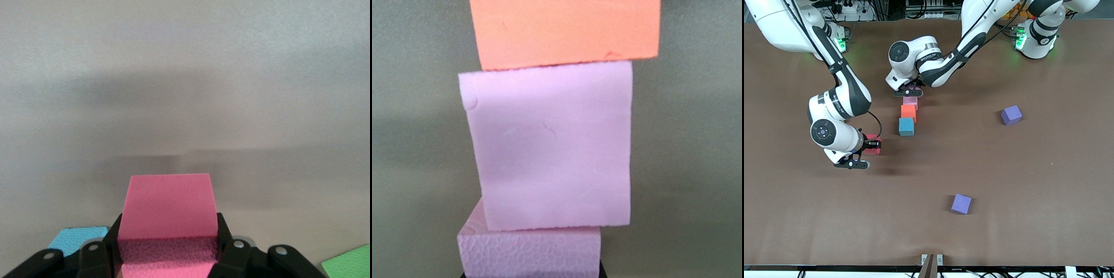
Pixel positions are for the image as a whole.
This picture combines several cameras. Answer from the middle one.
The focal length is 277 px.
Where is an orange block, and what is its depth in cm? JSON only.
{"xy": [563, 32], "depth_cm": 8.0}
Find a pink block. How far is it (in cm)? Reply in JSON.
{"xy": [549, 145], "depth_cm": 9.1}
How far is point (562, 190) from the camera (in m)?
0.097
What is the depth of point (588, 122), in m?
0.087
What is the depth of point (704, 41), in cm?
13.7
